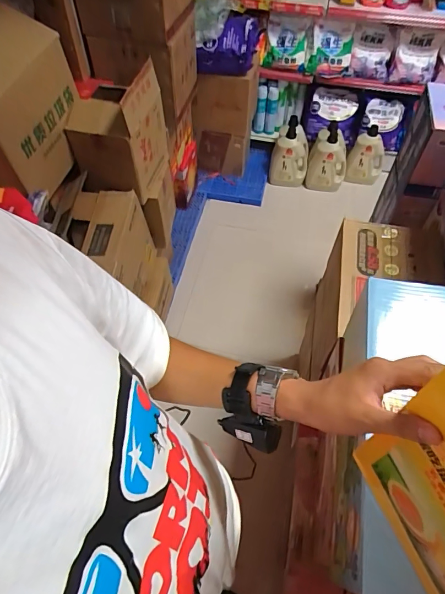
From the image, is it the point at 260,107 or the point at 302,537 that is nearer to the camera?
the point at 302,537

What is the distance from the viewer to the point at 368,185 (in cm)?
255.1

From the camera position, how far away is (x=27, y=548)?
0.194 meters

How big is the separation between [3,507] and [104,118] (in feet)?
4.116

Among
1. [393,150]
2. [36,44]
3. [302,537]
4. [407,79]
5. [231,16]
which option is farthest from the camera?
[393,150]

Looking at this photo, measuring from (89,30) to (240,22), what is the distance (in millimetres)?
732

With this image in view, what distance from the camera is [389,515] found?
45.7 centimetres

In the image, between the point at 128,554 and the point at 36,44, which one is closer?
the point at 128,554

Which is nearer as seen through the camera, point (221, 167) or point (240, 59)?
point (240, 59)

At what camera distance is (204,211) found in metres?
2.395

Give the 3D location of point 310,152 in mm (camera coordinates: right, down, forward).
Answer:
(535, -881, 2333)

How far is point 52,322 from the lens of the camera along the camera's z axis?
0.261m

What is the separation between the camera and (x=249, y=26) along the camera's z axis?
69.06 inches

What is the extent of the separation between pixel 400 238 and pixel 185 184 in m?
1.369

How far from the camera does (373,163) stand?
2.449 m

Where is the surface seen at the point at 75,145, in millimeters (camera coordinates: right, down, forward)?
(-489, -503, 1271)

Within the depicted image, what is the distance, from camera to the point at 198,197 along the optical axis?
2.376m

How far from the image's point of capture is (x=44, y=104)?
3.663 feet

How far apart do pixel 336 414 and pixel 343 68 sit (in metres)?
2.232

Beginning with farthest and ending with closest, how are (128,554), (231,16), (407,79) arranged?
(407,79) > (231,16) > (128,554)

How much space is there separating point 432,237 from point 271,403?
881 mm

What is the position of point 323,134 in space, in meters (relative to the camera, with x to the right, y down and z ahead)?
(0.592, -0.951, 2.245)

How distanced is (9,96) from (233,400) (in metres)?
1.078
